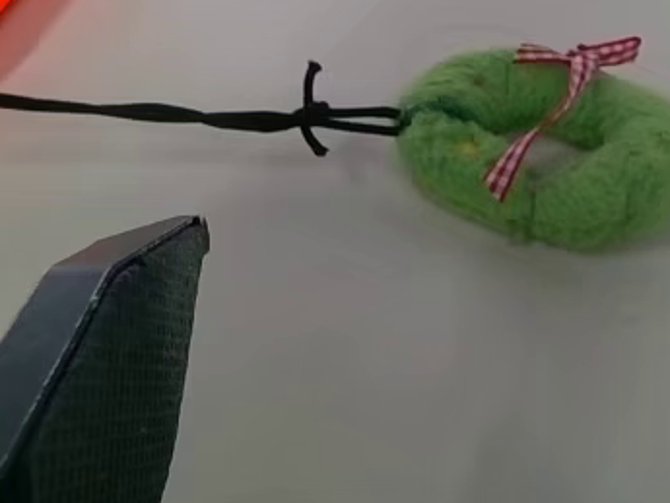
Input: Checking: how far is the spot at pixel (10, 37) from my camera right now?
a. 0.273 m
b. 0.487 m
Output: a.
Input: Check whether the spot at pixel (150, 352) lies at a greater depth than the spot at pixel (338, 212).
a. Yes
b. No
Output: b.
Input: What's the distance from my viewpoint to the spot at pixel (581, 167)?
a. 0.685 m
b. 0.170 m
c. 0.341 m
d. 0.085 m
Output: b.
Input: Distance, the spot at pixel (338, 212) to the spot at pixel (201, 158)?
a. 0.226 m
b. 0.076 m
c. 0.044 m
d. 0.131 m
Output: c.
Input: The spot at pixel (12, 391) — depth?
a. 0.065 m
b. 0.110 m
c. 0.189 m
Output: a.
